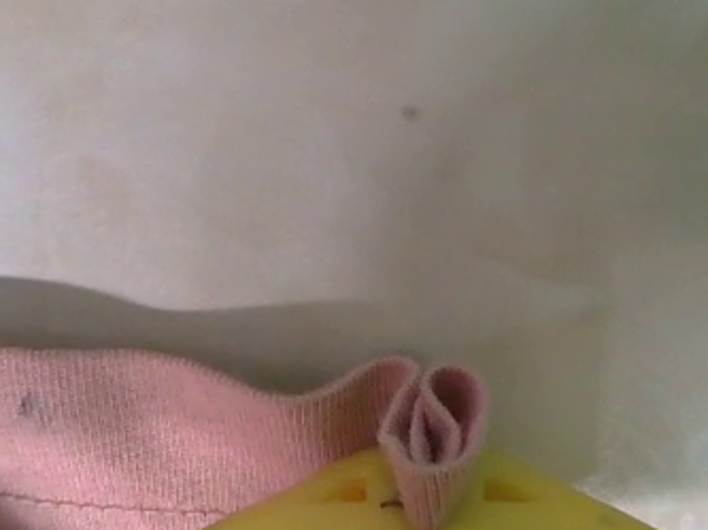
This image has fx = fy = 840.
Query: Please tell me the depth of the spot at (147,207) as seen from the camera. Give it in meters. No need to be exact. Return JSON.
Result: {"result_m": 0.09}
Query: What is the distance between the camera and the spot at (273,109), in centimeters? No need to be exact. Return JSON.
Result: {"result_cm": 8}
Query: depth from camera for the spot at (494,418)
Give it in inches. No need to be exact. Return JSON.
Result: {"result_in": 4}
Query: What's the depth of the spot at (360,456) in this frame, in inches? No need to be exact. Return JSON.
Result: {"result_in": 4}
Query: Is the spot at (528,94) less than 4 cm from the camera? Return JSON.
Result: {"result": false}
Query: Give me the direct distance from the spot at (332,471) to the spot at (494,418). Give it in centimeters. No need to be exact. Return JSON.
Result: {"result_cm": 2}
